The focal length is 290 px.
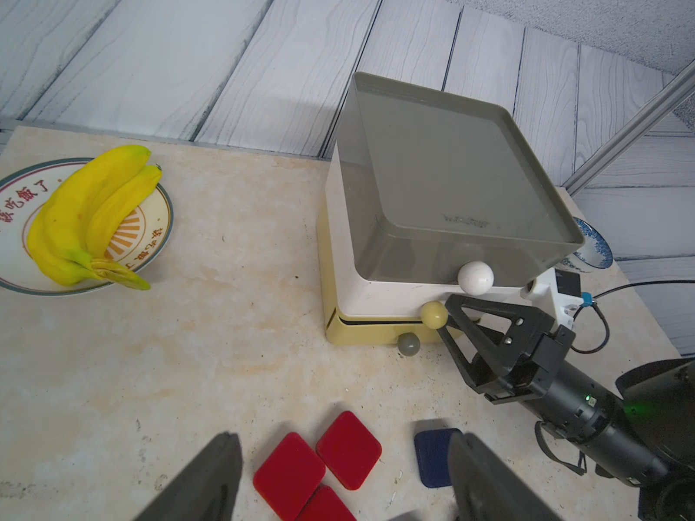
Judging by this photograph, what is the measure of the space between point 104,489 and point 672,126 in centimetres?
108.4

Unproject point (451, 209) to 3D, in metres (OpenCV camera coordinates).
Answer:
(0.088, -0.039, 0.251)

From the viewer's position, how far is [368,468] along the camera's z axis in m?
0.29

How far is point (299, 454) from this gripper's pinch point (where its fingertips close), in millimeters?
232

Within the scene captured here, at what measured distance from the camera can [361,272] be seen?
0.863 ft

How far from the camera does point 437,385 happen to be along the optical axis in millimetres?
387

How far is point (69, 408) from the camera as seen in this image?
0.857 feet

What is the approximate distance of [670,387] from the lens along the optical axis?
8.19 inches

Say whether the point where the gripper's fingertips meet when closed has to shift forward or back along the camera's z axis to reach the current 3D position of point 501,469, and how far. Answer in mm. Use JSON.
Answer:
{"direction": "back", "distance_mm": 20}

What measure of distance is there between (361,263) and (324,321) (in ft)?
0.50

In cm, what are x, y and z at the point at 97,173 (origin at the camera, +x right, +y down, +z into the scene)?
(-28.4, -9.2, 32.5)

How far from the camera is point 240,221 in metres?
0.43

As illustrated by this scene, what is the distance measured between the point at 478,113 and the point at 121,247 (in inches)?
17.97

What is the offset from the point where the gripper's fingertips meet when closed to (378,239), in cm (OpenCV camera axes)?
(2.8, -7.0, 13.9)

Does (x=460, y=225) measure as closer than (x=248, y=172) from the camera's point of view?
Yes

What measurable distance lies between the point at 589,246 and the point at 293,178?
0.58m

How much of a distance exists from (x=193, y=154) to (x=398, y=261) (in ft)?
1.33

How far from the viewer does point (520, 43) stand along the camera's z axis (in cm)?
51.5

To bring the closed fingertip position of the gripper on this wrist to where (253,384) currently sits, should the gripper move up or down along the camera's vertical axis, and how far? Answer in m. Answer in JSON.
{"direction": "down", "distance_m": 0.078}

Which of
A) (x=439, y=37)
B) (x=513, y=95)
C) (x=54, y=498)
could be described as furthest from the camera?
(x=513, y=95)

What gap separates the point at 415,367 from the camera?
15.44 inches

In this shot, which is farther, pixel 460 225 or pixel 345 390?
pixel 345 390

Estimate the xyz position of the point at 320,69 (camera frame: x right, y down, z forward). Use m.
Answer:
(-0.042, -0.278, 0.469)

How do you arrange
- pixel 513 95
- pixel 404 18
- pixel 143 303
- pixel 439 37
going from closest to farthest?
pixel 143 303 < pixel 404 18 < pixel 439 37 < pixel 513 95

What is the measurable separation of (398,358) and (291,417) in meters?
0.16

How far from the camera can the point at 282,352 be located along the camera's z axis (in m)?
0.35

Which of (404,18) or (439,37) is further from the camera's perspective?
(439,37)
